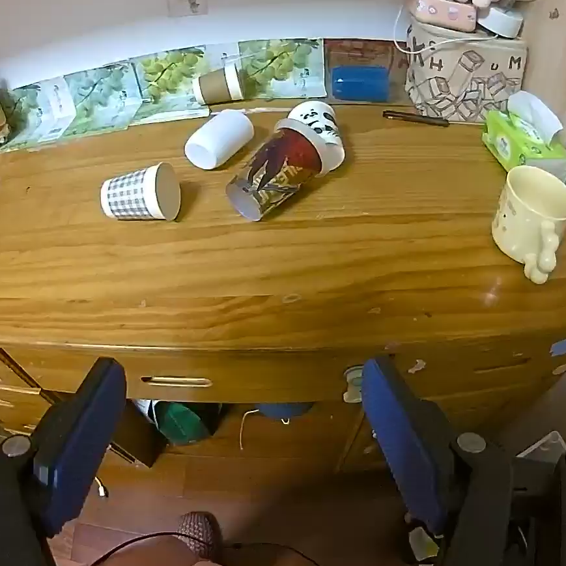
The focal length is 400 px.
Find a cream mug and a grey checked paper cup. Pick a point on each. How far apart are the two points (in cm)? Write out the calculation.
Cream mug: at (532, 217), depth ≈ 33.2 cm
Grey checked paper cup: at (140, 193), depth ≈ 45.1 cm
Offset in the image plane ≈ 41.5 cm
Depth offset = 45.1 - 33.2 = 11.9 cm
Distance = sqrt(offset in the image plane^2 + depth offset^2) = sqrt(41.5^2 + 11.9^2) = 43.2 cm
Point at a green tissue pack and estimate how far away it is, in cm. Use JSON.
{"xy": [525, 139], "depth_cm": 43.5}
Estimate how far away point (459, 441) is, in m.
0.074
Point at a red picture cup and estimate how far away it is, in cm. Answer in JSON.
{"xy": [279, 173], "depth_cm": 44.3}
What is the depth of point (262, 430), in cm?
99.6
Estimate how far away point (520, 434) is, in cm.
63.8
